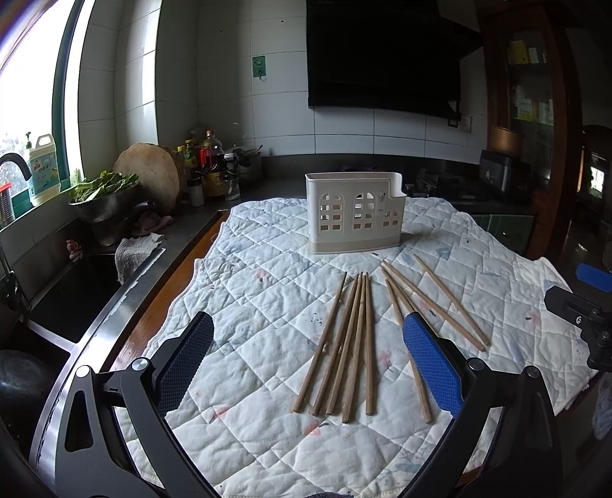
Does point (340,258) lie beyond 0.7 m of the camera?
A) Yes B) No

B

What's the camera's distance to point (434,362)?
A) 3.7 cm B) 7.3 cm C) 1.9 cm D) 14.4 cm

B

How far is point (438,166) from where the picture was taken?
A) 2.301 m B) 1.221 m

B

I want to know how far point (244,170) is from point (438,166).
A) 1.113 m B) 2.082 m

A

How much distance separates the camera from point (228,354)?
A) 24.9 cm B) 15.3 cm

A

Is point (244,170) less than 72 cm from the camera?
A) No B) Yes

A

